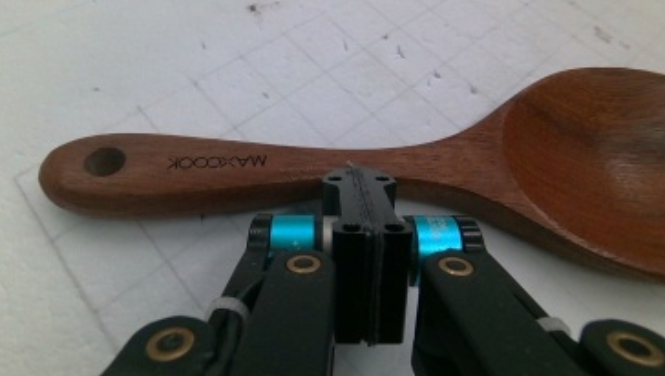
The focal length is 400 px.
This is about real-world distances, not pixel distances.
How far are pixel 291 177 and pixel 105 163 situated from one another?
5.2cm

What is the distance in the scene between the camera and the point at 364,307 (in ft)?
0.25

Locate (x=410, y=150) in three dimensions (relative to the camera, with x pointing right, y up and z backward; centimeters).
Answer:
(2.0, 1.0, -10.5)

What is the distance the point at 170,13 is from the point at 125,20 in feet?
0.05

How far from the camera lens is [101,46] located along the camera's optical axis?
0.13 meters

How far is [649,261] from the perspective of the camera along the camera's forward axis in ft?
0.37

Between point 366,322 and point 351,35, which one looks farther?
point 351,35

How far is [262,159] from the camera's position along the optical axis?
96 millimetres

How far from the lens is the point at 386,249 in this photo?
7.3cm

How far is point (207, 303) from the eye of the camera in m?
0.10

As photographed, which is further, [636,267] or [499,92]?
[499,92]

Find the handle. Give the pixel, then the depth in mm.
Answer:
(201, 170), 105 mm

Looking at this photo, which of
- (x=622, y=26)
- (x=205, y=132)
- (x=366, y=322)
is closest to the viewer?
(x=366, y=322)

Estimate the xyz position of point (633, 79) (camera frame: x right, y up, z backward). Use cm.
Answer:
(9.5, 3.5, -12.8)

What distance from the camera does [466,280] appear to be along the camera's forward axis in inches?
2.62

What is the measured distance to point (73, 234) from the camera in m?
0.10

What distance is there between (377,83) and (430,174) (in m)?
0.05

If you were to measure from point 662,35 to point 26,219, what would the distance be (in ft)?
0.82
